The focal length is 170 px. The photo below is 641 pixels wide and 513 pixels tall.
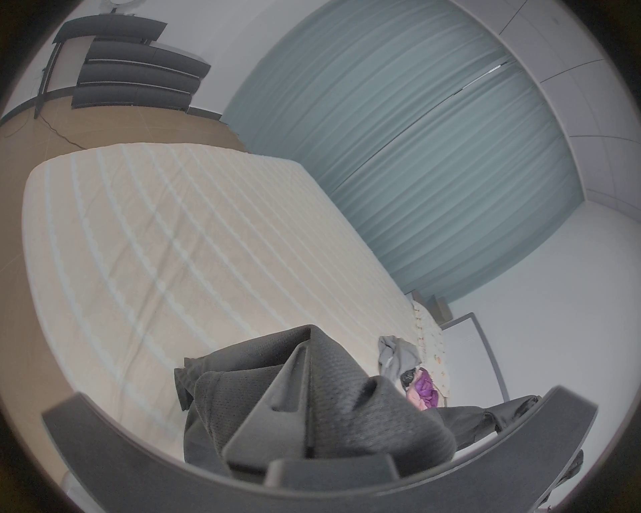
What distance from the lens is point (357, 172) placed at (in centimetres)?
140.9

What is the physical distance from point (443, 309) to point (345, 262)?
1.435 m

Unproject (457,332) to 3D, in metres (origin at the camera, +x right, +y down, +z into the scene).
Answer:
(1.233, 0.677, 1.217)

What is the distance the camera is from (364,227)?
159.4 cm

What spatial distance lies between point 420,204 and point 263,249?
55.47 inches

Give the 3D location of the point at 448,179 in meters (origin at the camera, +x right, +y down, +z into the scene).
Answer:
(1.087, -0.646, 1.174)

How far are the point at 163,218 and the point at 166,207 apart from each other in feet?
0.116

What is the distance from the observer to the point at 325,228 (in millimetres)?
886

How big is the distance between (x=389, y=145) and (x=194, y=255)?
5.078 feet

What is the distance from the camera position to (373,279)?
1007mm

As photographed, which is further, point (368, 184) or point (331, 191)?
point (331, 191)

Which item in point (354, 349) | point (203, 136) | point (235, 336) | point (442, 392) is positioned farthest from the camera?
point (203, 136)

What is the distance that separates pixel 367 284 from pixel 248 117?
2.039 metres

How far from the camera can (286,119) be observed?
1383 millimetres

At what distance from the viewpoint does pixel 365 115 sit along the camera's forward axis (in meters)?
1.182

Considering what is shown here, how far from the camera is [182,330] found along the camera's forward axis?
0.763ft

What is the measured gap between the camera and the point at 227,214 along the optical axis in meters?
0.450

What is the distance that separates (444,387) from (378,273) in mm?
956

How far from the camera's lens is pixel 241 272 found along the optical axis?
393 millimetres

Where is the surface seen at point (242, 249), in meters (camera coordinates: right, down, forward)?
(-0.201, -0.017, 0.429)

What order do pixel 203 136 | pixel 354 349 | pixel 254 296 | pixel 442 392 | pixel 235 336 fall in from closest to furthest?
pixel 235 336 → pixel 254 296 → pixel 354 349 → pixel 442 392 → pixel 203 136

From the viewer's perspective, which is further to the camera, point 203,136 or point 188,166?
point 203,136

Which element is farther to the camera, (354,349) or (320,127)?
(320,127)
